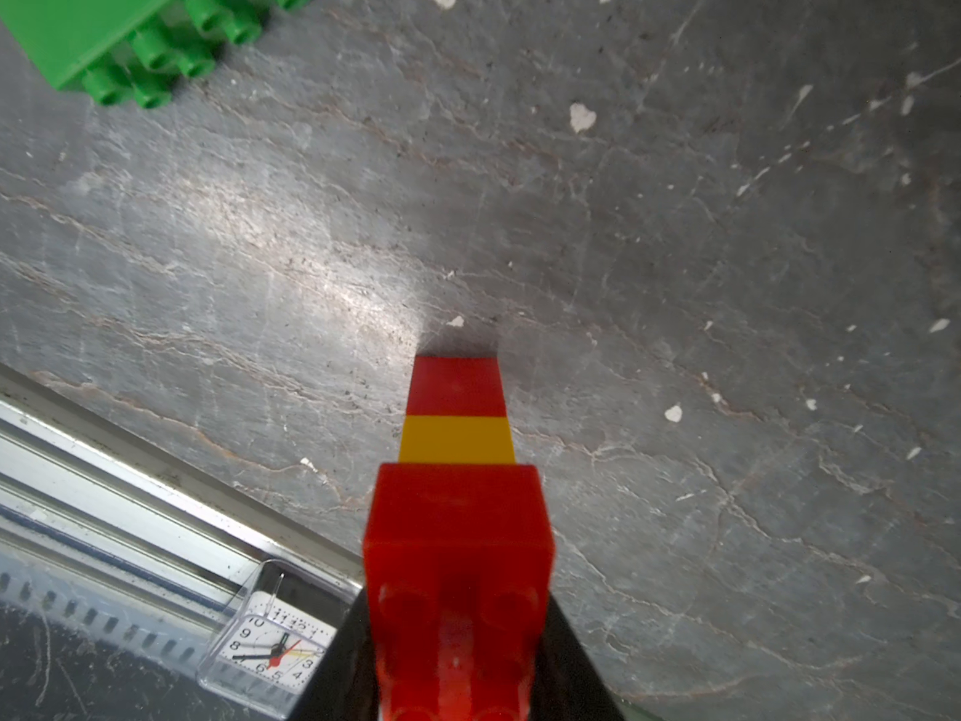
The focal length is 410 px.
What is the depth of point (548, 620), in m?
0.080
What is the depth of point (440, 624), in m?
0.074
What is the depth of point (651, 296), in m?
0.148
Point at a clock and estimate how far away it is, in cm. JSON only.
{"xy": [261, 660], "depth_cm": 20.5}
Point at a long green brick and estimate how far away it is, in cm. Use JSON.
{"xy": [113, 50], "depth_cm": 9.3}
